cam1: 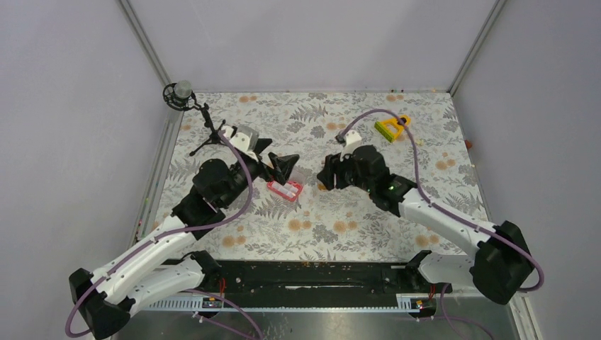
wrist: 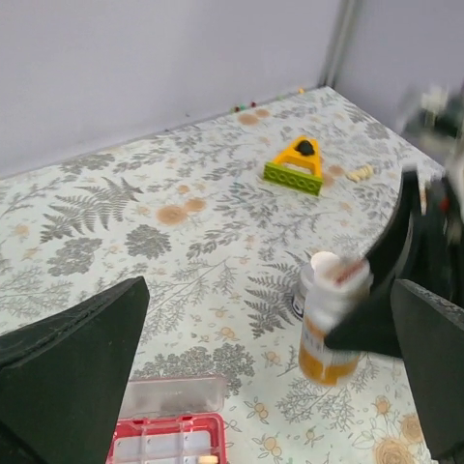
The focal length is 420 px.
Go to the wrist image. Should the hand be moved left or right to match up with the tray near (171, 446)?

I'd say left.

